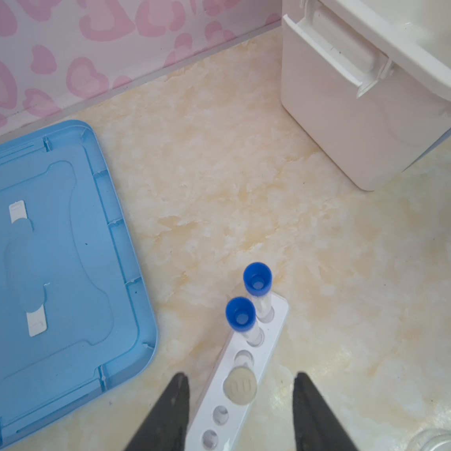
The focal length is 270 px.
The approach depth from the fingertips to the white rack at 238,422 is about 0.069 metres.
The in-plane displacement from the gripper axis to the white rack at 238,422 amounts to 0.002 metres to the right and 0.138 metres down.
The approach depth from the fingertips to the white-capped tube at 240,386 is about 0.022 metres.
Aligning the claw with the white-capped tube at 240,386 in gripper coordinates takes 0.002 metres to the right and 0.029 metres down.
